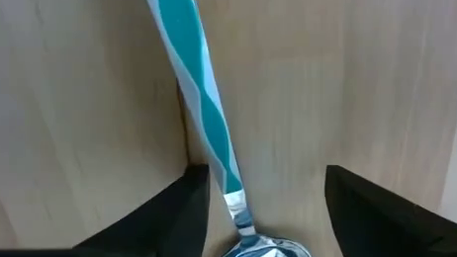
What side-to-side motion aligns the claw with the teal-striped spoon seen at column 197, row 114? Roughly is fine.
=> 2 cm left
